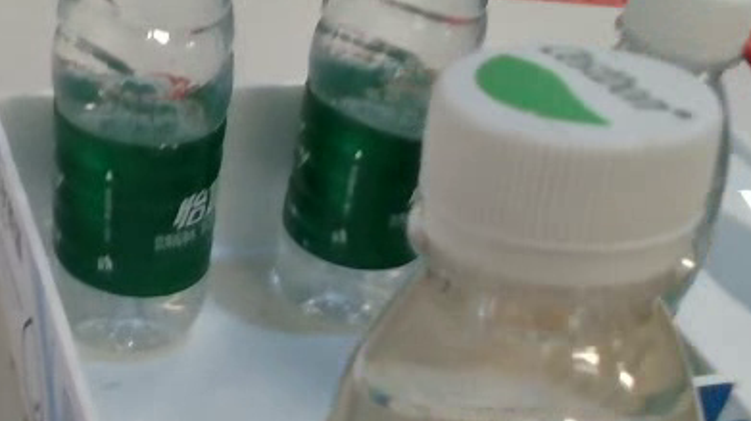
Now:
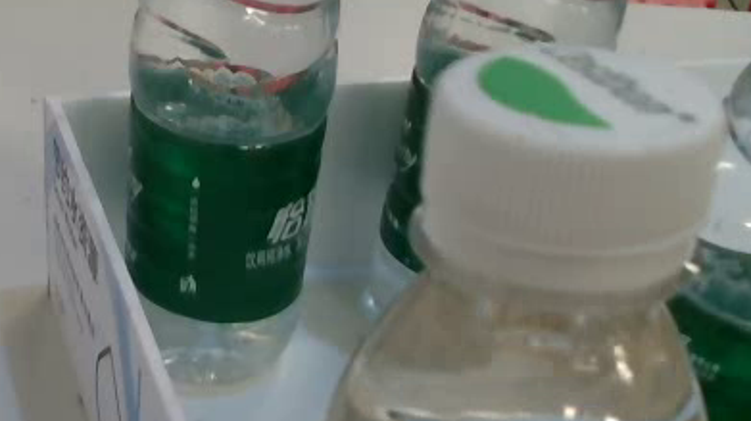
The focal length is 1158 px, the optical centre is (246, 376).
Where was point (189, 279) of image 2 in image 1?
[105, 259]
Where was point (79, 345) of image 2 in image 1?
[10, 314]
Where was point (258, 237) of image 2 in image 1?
[165, 223]
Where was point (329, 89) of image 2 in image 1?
[226, 95]
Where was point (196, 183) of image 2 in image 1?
[110, 176]
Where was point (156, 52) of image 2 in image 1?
[75, 59]
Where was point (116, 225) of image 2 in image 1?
[40, 211]
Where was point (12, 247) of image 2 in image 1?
out of view
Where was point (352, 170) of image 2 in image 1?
[260, 161]
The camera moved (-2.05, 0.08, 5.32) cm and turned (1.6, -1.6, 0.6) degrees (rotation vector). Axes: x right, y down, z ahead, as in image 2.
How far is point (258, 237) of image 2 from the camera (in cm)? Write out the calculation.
In image 1: (165, 223)
Lens distortion: small
Without the rotation = (165, 223) rotated by (-1.6, 1.6, -0.6) degrees = (196, 257)
Parallax in x = 196 - 258 = -62 px
Pixels from centre = 196 - 246 = -50 px
Depth = (focal length * move right - pixels from centre * move ahead) / parallax = (1158 * (-2.05) - (-50) * 5.32) / (-62) = (-2373.9 - (-266)) / (-62) = -2107.9 / (-62) = 34.0 cm
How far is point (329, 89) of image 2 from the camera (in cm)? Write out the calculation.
In image 1: (226, 95)
Lens distortion: small
Without the rotation = (226, 95) rotated by (-1.6, 1.6, -0.6) degrees = (256, 129)
Parallax in x = 256 - 329 = -73 px
Pixels from centre = 256 - 246 = 10 px
Depth = (focal length * move right - pixels from centre * move ahead) / parallax = (1158 * (-2.05) - 10 * 5.32) / (-73) = (-2373.9 - 53.2) / (-73) = -2427.1 / (-73) = 33.2 cm
